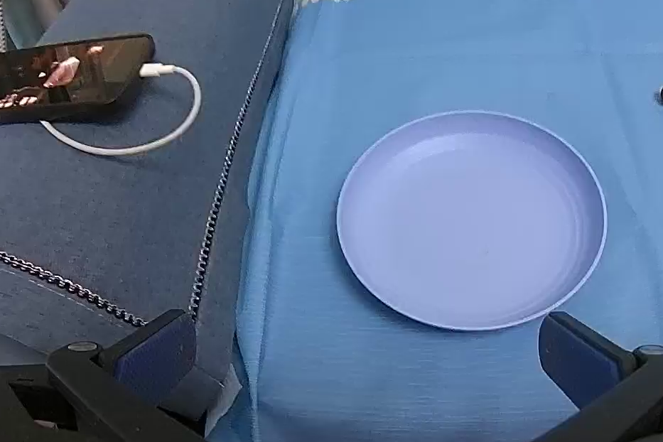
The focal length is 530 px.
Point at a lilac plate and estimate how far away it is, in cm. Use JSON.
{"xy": [471, 221], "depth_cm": 39.7}
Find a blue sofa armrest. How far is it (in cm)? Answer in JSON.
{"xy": [45, 244], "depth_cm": 25.6}
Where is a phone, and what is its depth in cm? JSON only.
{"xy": [84, 77], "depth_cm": 31.4}
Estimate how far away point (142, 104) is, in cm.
32.8
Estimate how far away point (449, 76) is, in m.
0.519
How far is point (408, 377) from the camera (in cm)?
33.1
